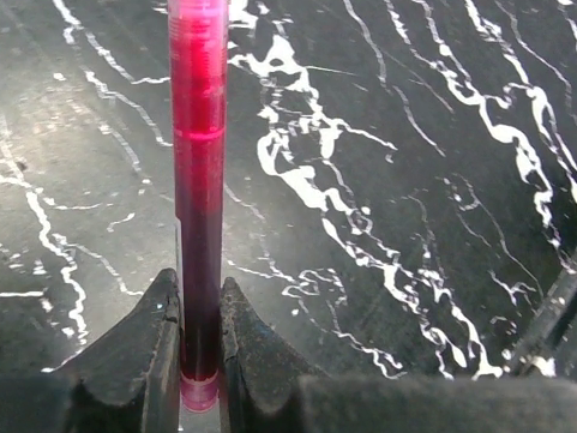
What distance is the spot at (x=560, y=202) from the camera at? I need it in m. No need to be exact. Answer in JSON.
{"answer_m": 0.40}
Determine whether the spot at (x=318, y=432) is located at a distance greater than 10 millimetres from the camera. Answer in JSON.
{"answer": true}
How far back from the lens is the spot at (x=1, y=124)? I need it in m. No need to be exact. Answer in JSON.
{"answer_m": 0.20}
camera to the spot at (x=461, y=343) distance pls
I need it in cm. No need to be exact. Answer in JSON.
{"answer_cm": 33}
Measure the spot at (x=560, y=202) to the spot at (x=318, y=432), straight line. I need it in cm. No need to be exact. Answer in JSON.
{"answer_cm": 41}
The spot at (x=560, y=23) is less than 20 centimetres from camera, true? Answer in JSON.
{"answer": false}
